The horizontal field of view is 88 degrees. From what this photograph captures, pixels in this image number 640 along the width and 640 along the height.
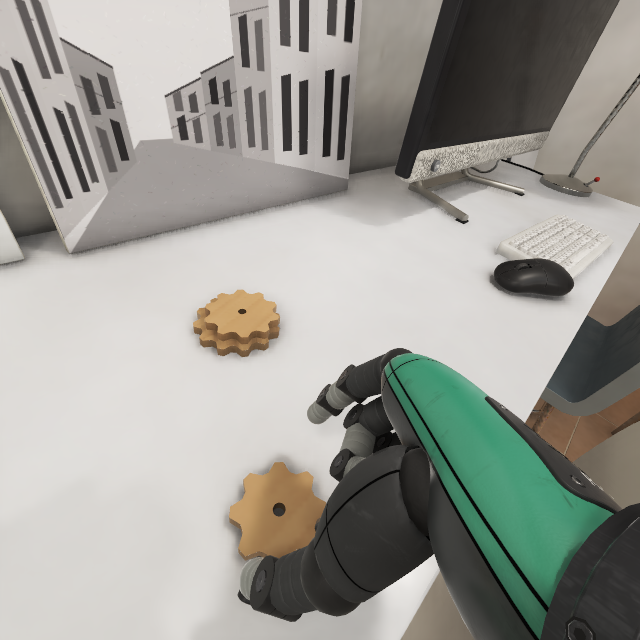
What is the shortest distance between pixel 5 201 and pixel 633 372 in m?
0.992

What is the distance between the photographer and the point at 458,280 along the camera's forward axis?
1.532ft

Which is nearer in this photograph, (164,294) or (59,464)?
(59,464)

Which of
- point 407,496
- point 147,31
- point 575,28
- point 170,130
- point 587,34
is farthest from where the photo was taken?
point 587,34

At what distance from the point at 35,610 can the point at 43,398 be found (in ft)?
0.445

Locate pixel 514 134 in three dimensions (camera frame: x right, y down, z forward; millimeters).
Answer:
(416, -397, 707)

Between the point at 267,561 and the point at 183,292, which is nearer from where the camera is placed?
the point at 267,561

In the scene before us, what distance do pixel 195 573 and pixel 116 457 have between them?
0.302 ft

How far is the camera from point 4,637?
0.510 feet

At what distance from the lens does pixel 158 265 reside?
0.390 meters

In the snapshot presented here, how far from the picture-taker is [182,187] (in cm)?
43.6

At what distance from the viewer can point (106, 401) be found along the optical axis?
0.252 metres

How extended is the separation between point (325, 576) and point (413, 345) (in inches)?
10.84

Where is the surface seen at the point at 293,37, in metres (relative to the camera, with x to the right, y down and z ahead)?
(-0.037, -0.391, 0.458)

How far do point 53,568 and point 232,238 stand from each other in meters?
0.378

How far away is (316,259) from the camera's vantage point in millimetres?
453

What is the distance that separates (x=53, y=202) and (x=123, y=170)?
80 mm

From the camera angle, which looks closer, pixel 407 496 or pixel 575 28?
pixel 407 496

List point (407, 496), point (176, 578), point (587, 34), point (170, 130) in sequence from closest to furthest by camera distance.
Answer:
point (407, 496) → point (176, 578) → point (170, 130) → point (587, 34)

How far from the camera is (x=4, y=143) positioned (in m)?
0.344

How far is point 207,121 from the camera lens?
1.390ft

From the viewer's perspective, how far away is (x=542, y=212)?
0.752m

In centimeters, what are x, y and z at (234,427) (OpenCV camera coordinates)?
(-6.5, 8.2, 25.2)
